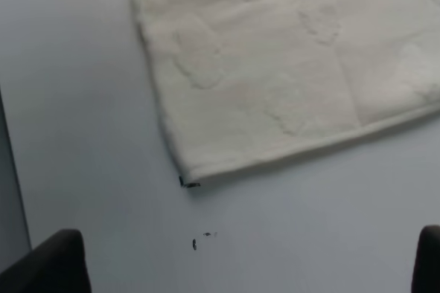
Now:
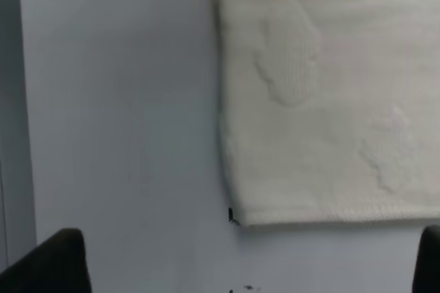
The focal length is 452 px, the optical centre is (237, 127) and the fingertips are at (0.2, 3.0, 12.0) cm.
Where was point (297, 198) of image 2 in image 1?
[226, 153]
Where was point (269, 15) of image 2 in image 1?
[178, 28]
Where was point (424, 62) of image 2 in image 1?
[292, 39]
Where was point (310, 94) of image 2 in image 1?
[220, 78]
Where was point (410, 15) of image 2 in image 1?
[275, 10]
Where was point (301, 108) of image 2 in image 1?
[216, 89]
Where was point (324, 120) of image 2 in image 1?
[233, 93]
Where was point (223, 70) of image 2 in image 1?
[153, 73]
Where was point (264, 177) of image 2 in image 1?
[198, 142]
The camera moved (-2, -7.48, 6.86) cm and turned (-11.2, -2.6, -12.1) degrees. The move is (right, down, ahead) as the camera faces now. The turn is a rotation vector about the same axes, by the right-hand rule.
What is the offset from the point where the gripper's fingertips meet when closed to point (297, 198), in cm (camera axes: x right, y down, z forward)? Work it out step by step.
Match in image 1: (226, 153)
Lens distortion: small
With the camera's turn undone = (226, 153) rotated by (11.2, 2.6, 12.1) degrees = (251, 64)
Parallax in y = 64 - 198 = -134 px
Pixels from centre = 64 - 127 = -63 px
Depth = (focal length · move down - pixels from centre · move ahead) / parallax = (452 · (-7.48) - (-63) · 6.86) / (-134) = (-3380.96 - (-432.18)) / (-134) = -2948.78 / (-134) = 22.0 cm
Right of the camera = (x - centre x) · depth / focal length = (297 - 237) · 22.0 / 452 = 2.9 cm
Down from the camera = (y - centre y) · depth / focal length = (198 - 127) · 22.0 / 452 = 3.5 cm
From the fingertips = (right, down, depth) - fingertips = (2.9, 3.5, 22.0) - (0.2, 3.0, 12.0) = (2.7, 0.5, 10.0) cm
Between the fingers? no
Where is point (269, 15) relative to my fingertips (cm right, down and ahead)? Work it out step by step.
Match in image 1: (178, 28)
Lens distortion: small
With the camera's turn undone = (178, 28) rotated by (11.2, 2.6, 12.1) degrees = (229, -78)
Parallax in y = -78 - 15 = -93 px
Pixels from centre = -78 - 127 = -205 px
Depth = (focal length · move down - pixels from centre · move ahead) / parallax = (452 · (-7.48) - (-205) · 6.86) / (-93) = (-3380.96 - (-1406.3)) / (-93) = -1974.66 / (-93) = 21.2 cm
Right of the camera = (x - centre x) · depth / focal length = (269 - 237) · 21.2 / 452 = 1.5 cm
Down from the camera = (y - centre y) · depth / focal length = (15 - 127) · 21.2 / 452 = -5.3 cm
From the fingertips = (right, down, depth) - fingertips = (1.5, -5.3, 21.2) - (0.2, 3.0, 12.0) = (1.3, -8.3, 9.2) cm
Between the fingers? no
